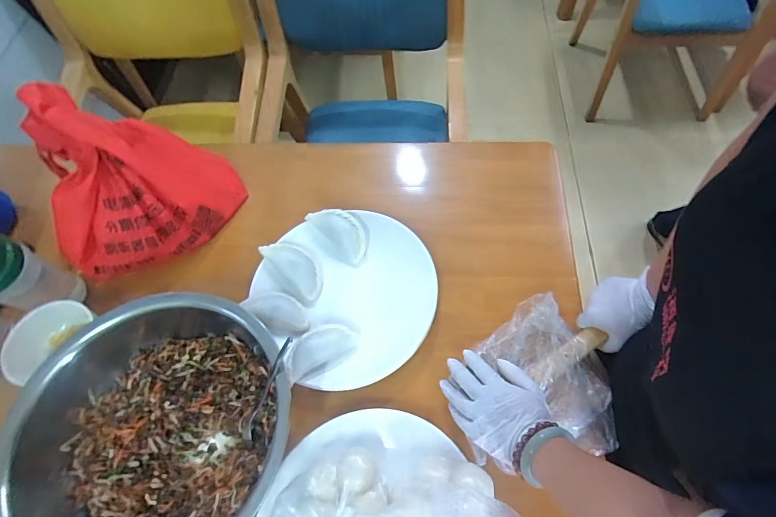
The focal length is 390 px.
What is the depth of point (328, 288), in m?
0.600
